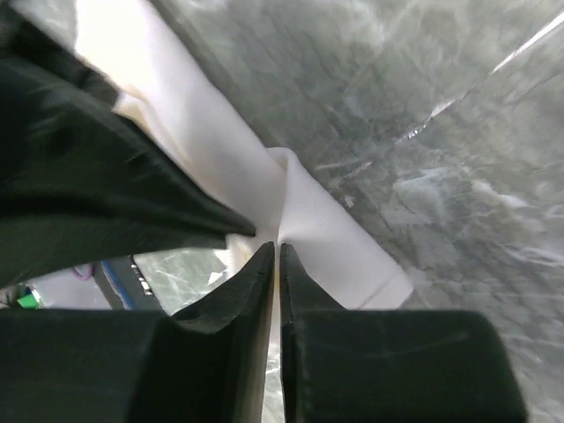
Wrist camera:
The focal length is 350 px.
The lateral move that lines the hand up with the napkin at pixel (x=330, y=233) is 2.5 centimetres to the right.
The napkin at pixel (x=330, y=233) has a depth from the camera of 15.9 centimetres.
